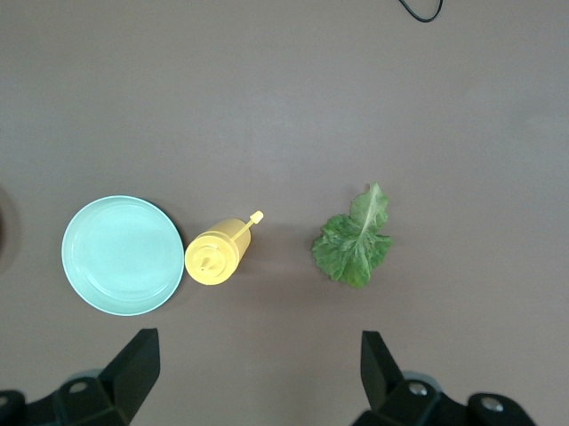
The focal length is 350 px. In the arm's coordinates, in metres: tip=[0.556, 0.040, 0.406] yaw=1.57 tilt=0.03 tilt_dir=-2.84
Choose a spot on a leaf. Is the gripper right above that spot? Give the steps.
Leaf: pixel (355, 241)
Spot straight below the gripper: (280, 229)
Offset right in the image: about 0.121 m
Offset up in the image: about -0.021 m
Image right, in the arm's axes = (cos(yaw), sin(yaw)) = (cos(1.57), sin(1.57)) = (0.001, 1.000)
Image up, in the arm's axes = (-sin(yaw), cos(yaw)) = (-1.000, 0.001)
Move = offset right * image right + offset up * image up = 0.121 * (0.001, 1.000) + (-0.021) * (-1.000, 0.001) = (0.021, 0.121) m
Goal = tip + move = (0.556, 0.040) + (0.021, 0.121) = (0.577, 0.161) m
Length of the move = sqrt(0.021^2 + 0.121^2) = 0.123 m
Lined up (within 0.02 m)? 0.123 >= 0.02, so no
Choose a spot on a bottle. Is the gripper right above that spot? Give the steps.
Bottle: pixel (216, 253)
Spot straight below the gripper: (280, 229)
Offset right in the image: about -0.071 m
Offset up in the image: about -0.005 m
Image right, in the arm's axes = (cos(yaw), sin(yaw)) = (cos(1.57), sin(1.57)) = (0.001, 1.000)
Image up, in the arm's axes = (-sin(yaw), cos(yaw)) = (-1.000, 0.001)
Move = offset right * image right + offset up * image up = -0.071 * (0.001, 1.000) + (-0.005) * (-1.000, 0.001) = (0.005, -0.071) m
Goal = tip + move = (0.556, 0.040) + (0.005, -0.071) = (0.561, -0.031) m
Length of the move = sqrt(0.005^2 + (-0.071)^2) = 0.071 m
Lined up (within 0.02 m)? 0.071 >= 0.02, so no
